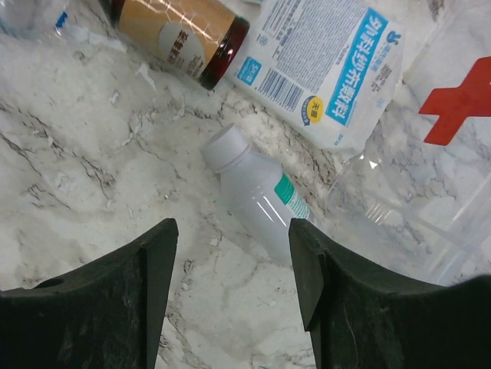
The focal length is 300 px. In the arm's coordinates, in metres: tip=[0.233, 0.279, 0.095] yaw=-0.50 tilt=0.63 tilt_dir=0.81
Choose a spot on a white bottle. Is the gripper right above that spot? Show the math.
White bottle: pixel (259, 195)
Where the gripper would land: (219, 190)
Gap right in the picture ≈ 0.023 m
Gap up in the picture ≈ 0.001 m
Picture right, in the arm's axes = (cos(yaw), sin(yaw)) = (cos(-0.50), sin(-0.50)) = (0.878, -0.479)
Picture up, in the arm's axes = (-sin(yaw), cos(yaw)) = (0.479, 0.878)
Move = gap right · picture right + gap up · picture up = 0.023 · (0.878, -0.479) + 0.001 · (0.479, 0.878) = (0.021, -0.010) m
Target = tip + move = (0.233, 0.279) + (0.021, -0.010) = (0.254, 0.269) m
Distance to move = √(0.021² + (-0.010)²) = 0.023 m
Lined up (within 0.02 m)? 0.023 ≥ 0.02, so no
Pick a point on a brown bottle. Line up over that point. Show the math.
Brown bottle: pixel (196, 34)
Where the gripper would land: (219, 190)
Gap right in the picture ≈ -0.012 m
Gap up in the picture ≈ 0.091 m
Picture right, in the arm's axes = (cos(yaw), sin(yaw)) = (cos(-0.50), sin(-0.50)) = (0.878, -0.479)
Picture up, in the arm's axes = (-sin(yaw), cos(yaw)) = (0.479, 0.878)
Move = gap right · picture right + gap up · picture up = -0.012 · (0.878, -0.479) + 0.091 · (0.479, 0.878) = (0.033, 0.086) m
Target = tip + move = (0.233, 0.279) + (0.033, 0.086) = (0.266, 0.365) m
Distance to move = √(0.033² + 0.086²) = 0.092 m
Lined up to begin with (within 0.02 m)? 0.092 ≥ 0.02, so no
